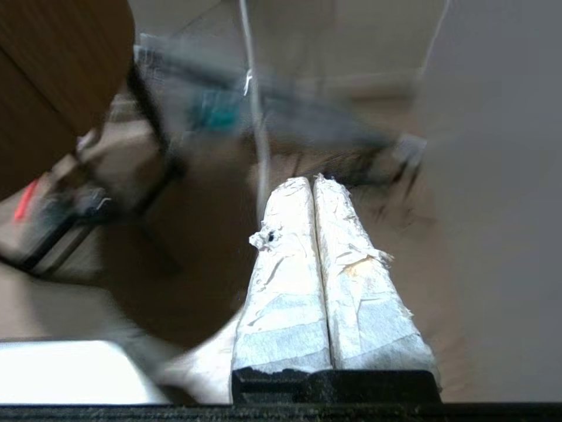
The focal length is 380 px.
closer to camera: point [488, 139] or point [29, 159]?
point [29, 159]
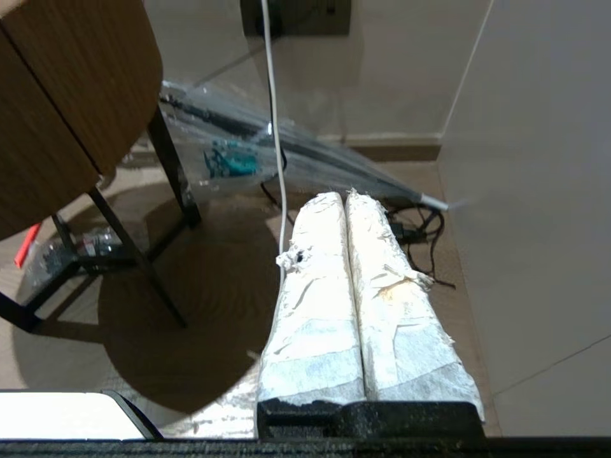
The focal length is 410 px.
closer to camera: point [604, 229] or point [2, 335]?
point [604, 229]
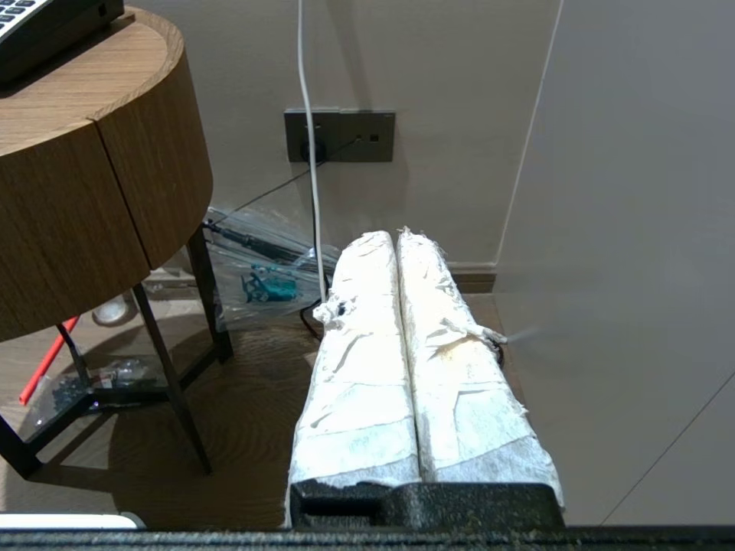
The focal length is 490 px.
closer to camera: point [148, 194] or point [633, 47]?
point [148, 194]
